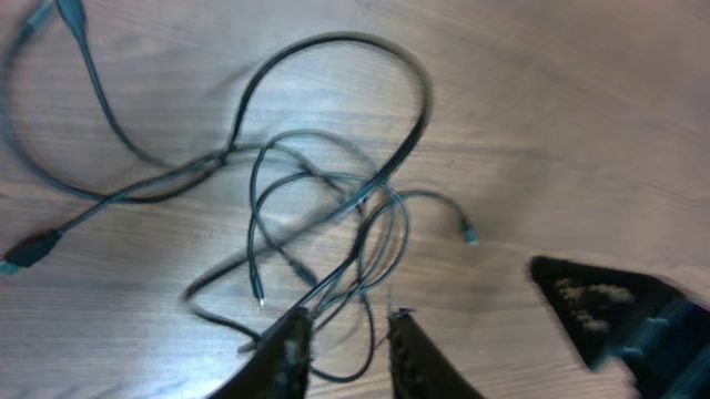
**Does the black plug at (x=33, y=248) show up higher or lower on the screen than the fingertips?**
higher

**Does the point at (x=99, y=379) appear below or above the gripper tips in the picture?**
below

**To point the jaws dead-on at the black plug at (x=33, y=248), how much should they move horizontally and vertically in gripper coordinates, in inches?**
9.4 in to the left, 3.0 in down

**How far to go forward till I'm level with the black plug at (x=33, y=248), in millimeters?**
151 mm

